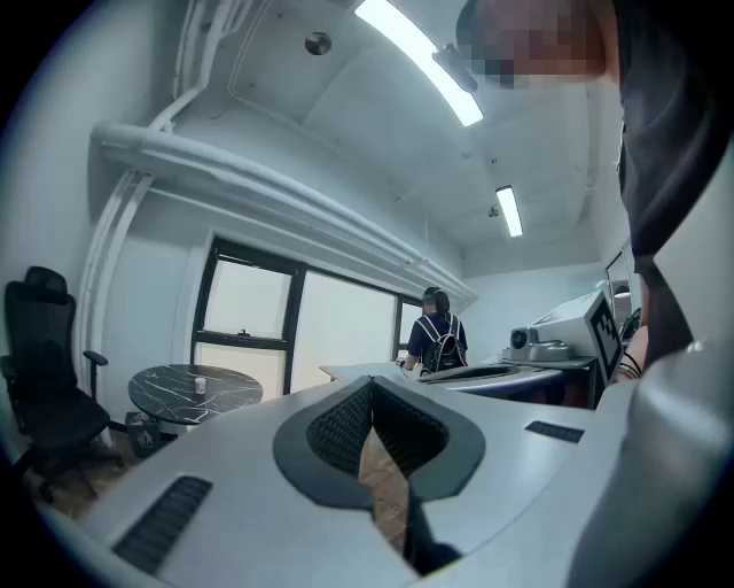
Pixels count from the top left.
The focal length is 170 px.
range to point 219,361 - 1.2 m
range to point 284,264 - 1.7 m
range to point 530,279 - 2.7 m
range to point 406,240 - 2.4 m
